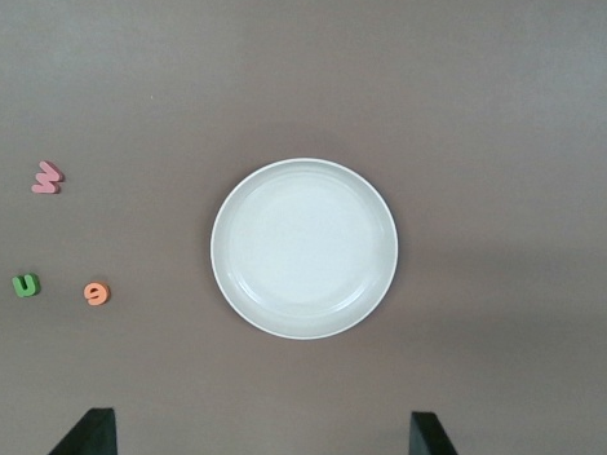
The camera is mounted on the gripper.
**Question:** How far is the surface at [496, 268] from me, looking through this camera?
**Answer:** Around 55.9 centimeters

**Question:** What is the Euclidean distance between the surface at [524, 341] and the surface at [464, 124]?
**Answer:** Around 26.1 centimeters

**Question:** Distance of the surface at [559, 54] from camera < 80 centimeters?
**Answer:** Yes

